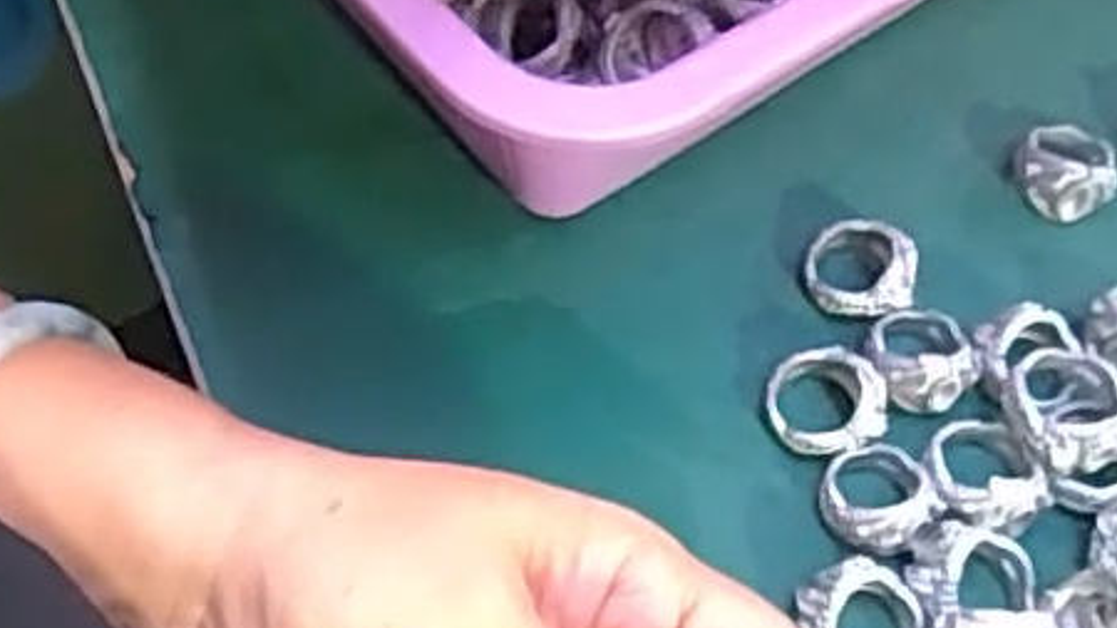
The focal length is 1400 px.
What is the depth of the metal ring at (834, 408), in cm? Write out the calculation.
Edge pixels: (761, 402), (889, 402)
Real size ≈ 3.0 cm
Size in the image = 889 - 761 = 128 px
Depth = focal length * real size / size in the image = 1400 * 3.0 / 128 = 32.8 cm
